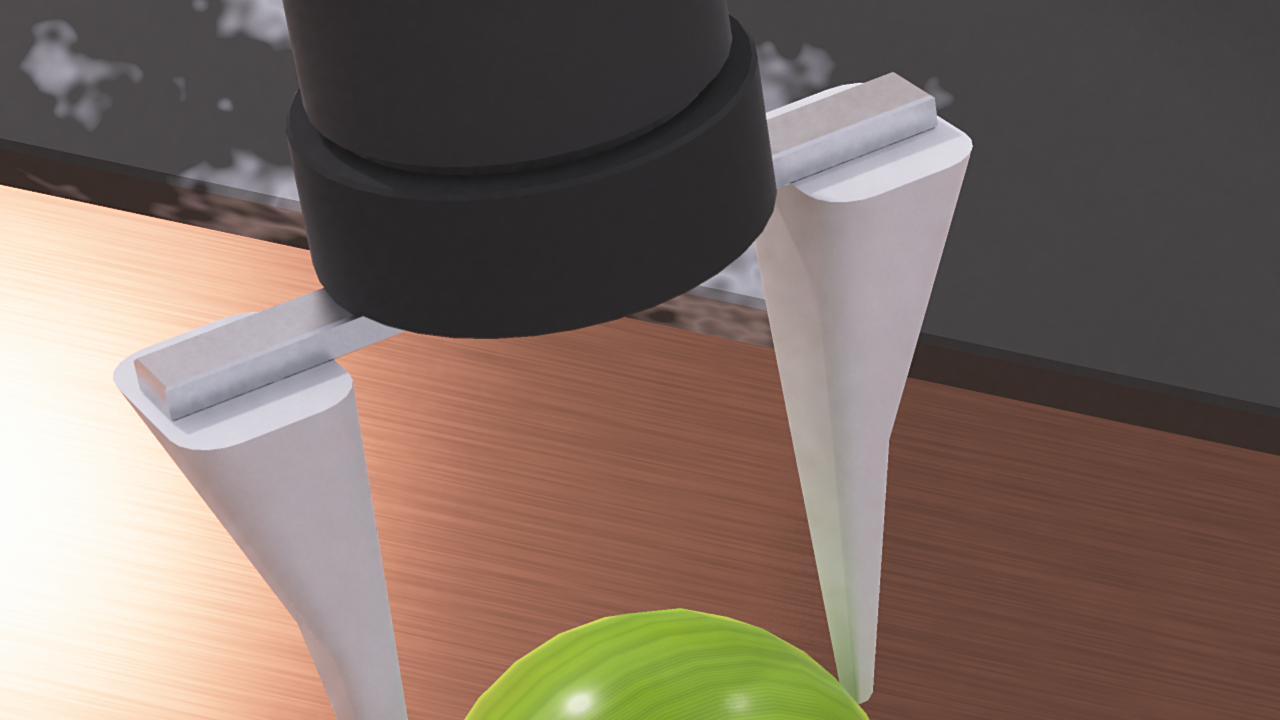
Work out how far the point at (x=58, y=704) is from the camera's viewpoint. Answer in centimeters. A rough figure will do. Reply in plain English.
The point at (x=58, y=704) lies at roughly 170 centimeters from the camera.

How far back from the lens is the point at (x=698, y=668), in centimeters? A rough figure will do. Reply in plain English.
The distance between the camera and the point at (x=698, y=668) comes out to 72 centimeters.

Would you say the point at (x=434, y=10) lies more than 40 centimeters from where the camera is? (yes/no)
Yes

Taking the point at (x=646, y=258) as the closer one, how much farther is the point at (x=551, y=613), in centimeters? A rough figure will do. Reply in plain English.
Along the optical axis, the point at (x=551, y=613) is offset behind the point at (x=646, y=258) by 105 centimeters.

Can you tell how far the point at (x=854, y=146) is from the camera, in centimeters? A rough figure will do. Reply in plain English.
The point at (x=854, y=146) sits 71 centimeters from the camera.

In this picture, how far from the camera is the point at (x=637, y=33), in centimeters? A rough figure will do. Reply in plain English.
The scene depth at the point at (x=637, y=33) is 65 centimeters.

